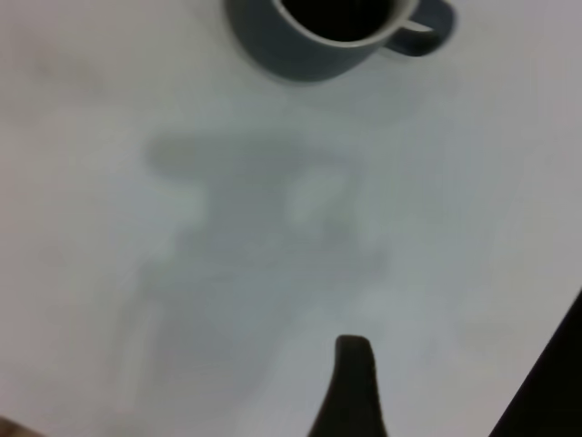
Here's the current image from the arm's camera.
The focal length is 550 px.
the spot at pixel x=344, y=270 ↔ the spot at pixel x=275, y=277 distance (cm): 4.9
the spot at pixel x=335, y=149 observed depth (cm): 37.4
distance the spot at pixel x=294, y=277 to the spot at pixel x=335, y=149 (cm): 9.1
